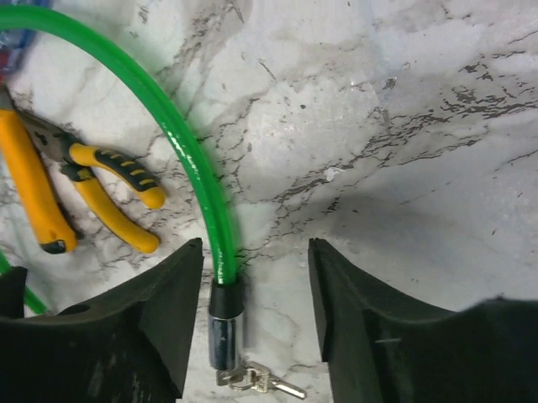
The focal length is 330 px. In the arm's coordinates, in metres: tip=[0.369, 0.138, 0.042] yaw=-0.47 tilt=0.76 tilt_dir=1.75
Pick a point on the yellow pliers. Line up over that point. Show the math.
Yellow pliers: at (60, 146)
Going straight down, the gripper lands at: (287, 227)
Offset right in the image ≈ -0.168 m
Offset up in the image ≈ 0.037 m
Image right, in the arm's axes = (cos(yaw), sin(yaw)) = (cos(-0.47), sin(-0.47)) = (0.892, -0.453)
Image up, in the arm's axes = (-sin(yaw), cos(yaw)) = (0.453, 0.892)
Move = offset right · image right + offset up · image up = -0.168 · (0.892, -0.453) + 0.037 · (0.453, 0.892) = (-0.133, 0.109) m
Goal = tip + move = (0.369, 0.138) + (-0.133, 0.109) = (0.236, 0.247) m
Length of the move = √((-0.133)² + 0.109²) = 0.172 m
Lined up to begin with (within 0.02 m)? 0.172 ≥ 0.02, so no
